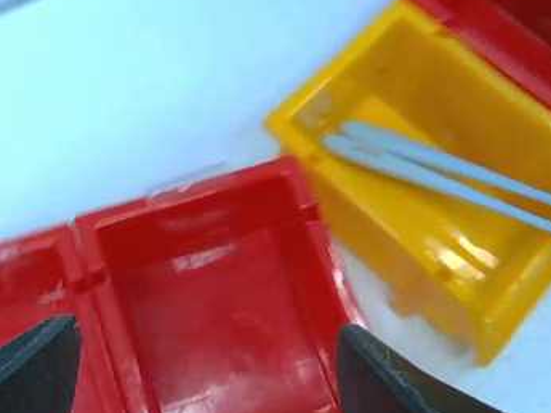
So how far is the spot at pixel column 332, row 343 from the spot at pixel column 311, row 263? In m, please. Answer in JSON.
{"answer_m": 0.044}
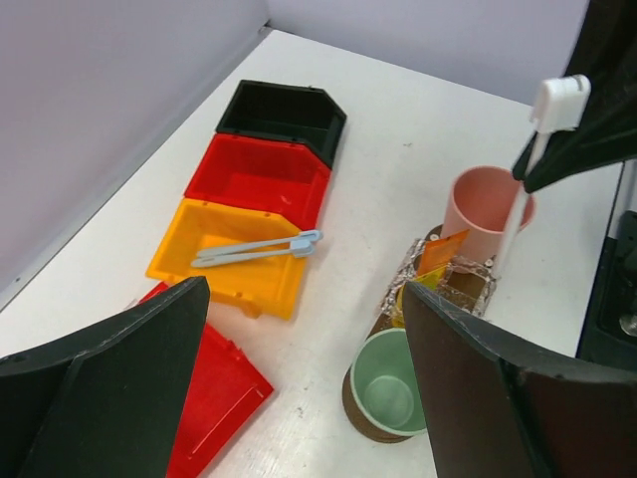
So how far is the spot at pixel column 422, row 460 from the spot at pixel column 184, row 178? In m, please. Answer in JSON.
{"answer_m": 0.528}
